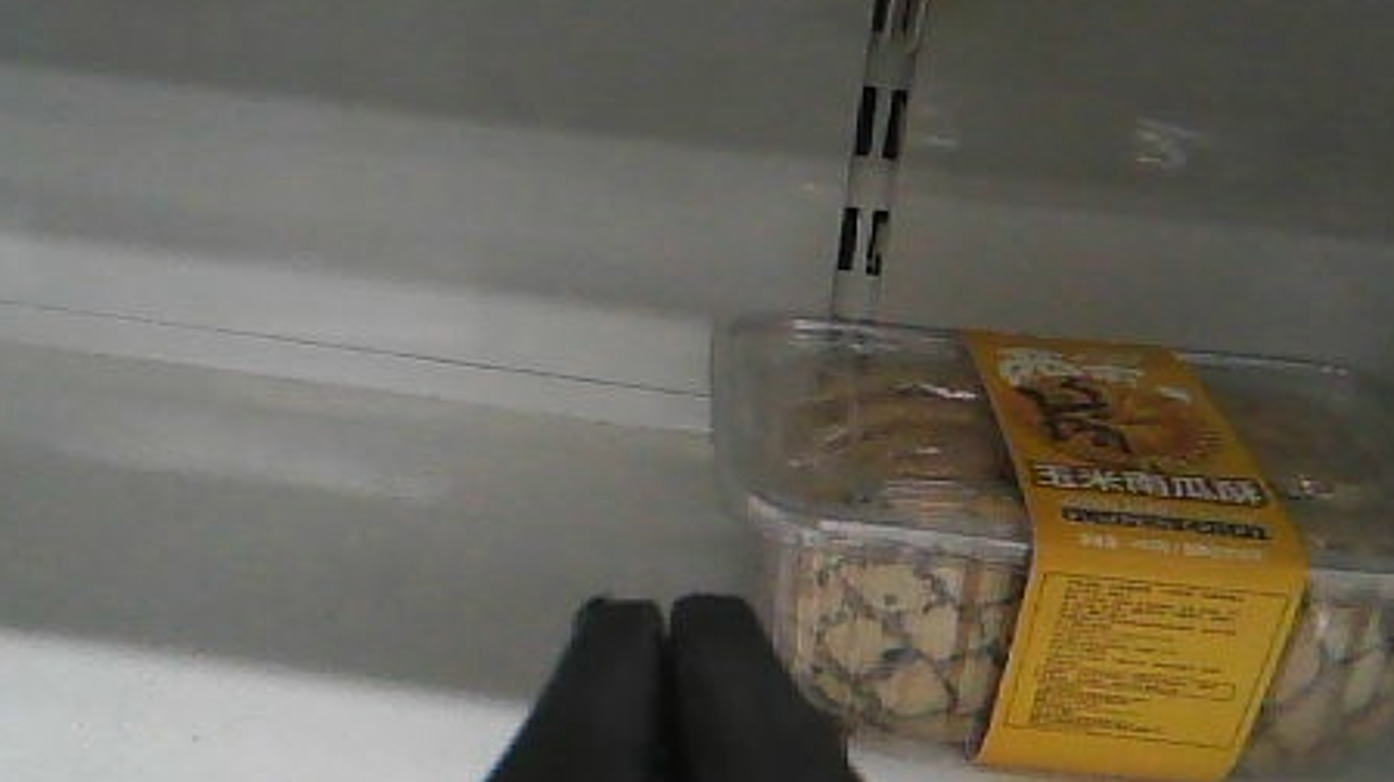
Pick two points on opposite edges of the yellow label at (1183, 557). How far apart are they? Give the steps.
Real span: about 7.2 cm
Opposite edges: (1030, 559), (1303, 557)
Apparent span = sqrt((1303 - 1030)^2 + (559 - 557)^2) = 273 px
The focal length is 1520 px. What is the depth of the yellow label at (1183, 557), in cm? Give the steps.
Depth = focal length * real span / apparent span = 1520 * 7.2 / 273 = 40.1 cm
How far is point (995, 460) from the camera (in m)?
0.449
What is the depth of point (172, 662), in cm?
48.0
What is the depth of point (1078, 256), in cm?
60.5
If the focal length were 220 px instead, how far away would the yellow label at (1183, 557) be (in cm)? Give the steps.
Depth = focal length * real span / apparent span = 220 * 7.2 / 273 = 5.8 cm
